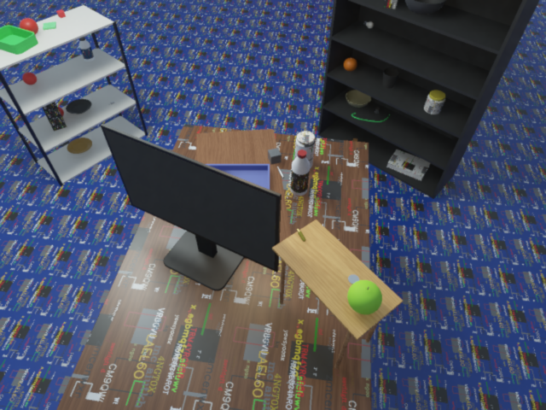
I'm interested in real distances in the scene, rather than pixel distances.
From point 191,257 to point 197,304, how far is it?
0.16 m

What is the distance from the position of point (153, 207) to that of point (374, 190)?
1543mm

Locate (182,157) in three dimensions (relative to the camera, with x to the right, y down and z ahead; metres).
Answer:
(-0.211, -0.111, 0.961)

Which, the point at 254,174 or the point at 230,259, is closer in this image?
the point at 230,259

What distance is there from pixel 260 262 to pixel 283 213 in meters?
0.32

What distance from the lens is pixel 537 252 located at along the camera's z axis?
2149 mm

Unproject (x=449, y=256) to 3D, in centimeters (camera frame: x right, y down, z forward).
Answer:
(91.5, 26.8, 212.6)

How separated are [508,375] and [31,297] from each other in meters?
2.18

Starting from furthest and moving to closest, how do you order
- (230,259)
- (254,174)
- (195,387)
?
1. (254,174)
2. (230,259)
3. (195,387)

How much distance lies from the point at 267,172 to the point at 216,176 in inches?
23.74

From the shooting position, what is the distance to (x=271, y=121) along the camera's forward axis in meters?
2.83

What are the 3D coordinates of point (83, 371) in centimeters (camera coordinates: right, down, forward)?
(-49.3, 43.3, 106.3)

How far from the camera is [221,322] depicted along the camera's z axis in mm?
1154

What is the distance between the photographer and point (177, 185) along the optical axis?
3.471ft

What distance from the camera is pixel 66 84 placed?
7.260 feet

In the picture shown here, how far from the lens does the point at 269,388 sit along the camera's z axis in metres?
1.04

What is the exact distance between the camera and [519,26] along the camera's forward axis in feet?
5.45

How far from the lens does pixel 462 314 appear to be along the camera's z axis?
1.92 meters

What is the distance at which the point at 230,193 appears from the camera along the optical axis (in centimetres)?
96.7

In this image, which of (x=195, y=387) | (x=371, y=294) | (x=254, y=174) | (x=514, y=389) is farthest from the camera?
(x=514, y=389)

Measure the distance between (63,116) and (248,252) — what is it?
1.88m

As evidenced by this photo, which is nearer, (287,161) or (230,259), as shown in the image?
(230,259)

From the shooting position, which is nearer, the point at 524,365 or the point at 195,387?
the point at 195,387
